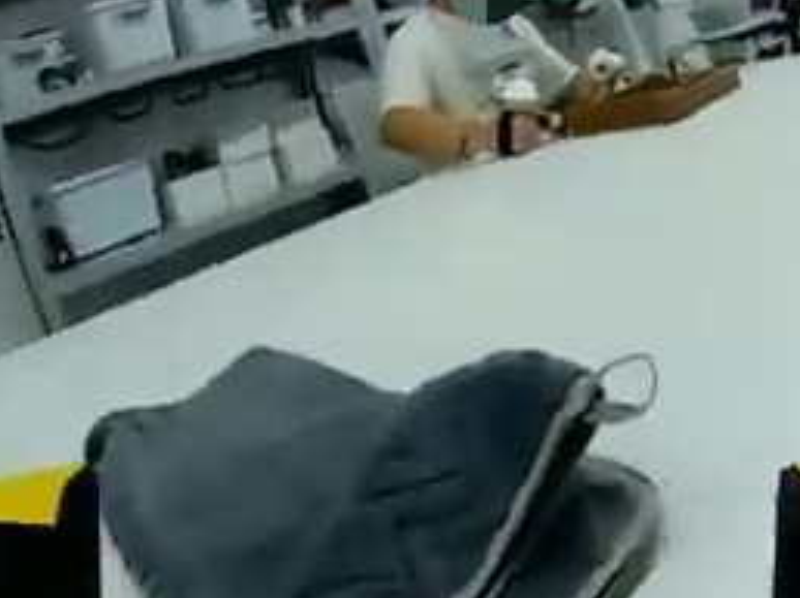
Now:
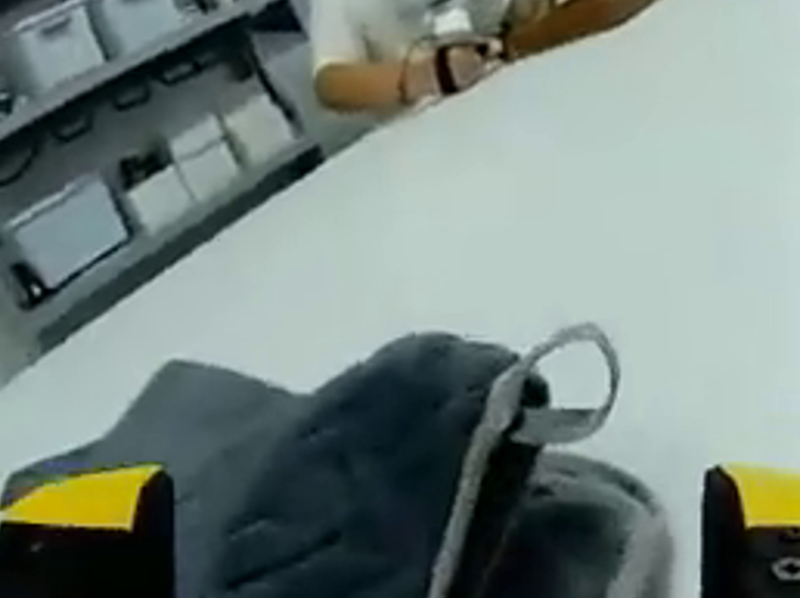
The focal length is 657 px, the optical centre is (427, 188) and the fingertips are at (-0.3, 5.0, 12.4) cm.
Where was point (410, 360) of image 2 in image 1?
[515, 366]
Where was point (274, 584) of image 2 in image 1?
[405, 499]
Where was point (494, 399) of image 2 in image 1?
[572, 395]
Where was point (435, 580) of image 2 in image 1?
[513, 512]
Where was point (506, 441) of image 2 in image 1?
[578, 421]
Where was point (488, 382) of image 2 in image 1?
[570, 384]
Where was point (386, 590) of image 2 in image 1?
[479, 513]
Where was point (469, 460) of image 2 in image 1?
[550, 431]
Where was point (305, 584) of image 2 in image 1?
[427, 502]
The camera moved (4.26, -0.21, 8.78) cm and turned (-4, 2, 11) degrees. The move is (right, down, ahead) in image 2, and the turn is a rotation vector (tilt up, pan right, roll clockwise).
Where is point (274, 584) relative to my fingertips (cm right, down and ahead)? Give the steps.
Match in image 1: (405, 499)
Lens distortion: too large to triangulate
Depth ≈ 14.4 cm
Right of the camera ≈ -3.9 cm
Down from the camera ≈ 10.2 cm
From the fingertips = (right, down, depth) − fingertips = (-3.9, 10.2, 14.4) − (-0.3, 5.0, 12.4) = (-3.6, 5.2, 2.0) cm
Would closing now pinch that exact spot? no
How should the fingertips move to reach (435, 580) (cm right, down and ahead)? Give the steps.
Match in image 1: (513, 512)
Lens distortion: too large to triangulate
Depth ≈ 13.9 cm
Right of the camera ≈ 0.2 cm
Down from the camera ≈ 9.5 cm
From the fingertips = (right, down, depth) − fingertips = (0.2, 9.5, 13.9) − (-0.3, 5.0, 12.4) = (0.5, 4.5, 1.5) cm
Would closing now pinch that exact spot? no
